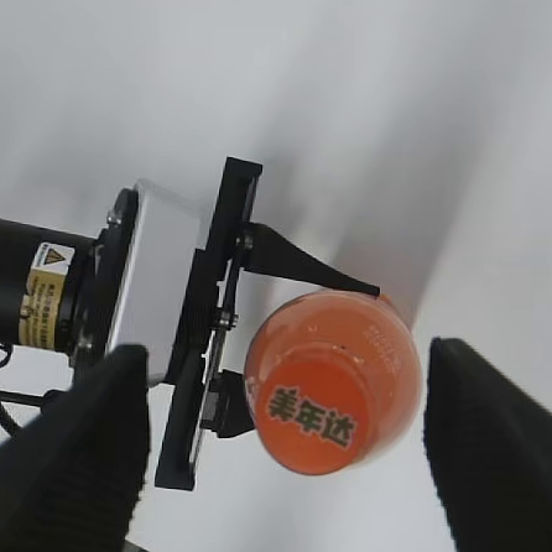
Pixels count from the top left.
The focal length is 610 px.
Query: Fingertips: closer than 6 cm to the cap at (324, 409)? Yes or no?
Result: Yes
